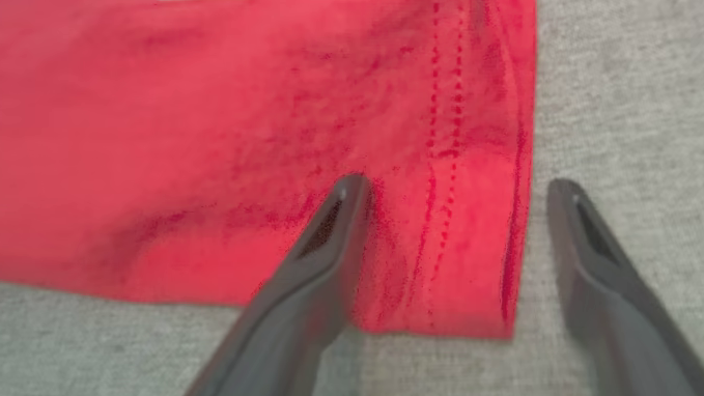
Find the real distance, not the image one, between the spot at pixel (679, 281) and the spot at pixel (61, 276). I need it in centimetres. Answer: 12.8 centimeters.
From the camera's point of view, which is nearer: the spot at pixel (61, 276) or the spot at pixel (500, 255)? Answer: The spot at pixel (500, 255).
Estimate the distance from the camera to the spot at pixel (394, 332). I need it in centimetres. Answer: 9.5 centimeters.
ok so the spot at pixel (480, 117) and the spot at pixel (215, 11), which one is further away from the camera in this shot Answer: The spot at pixel (215, 11).
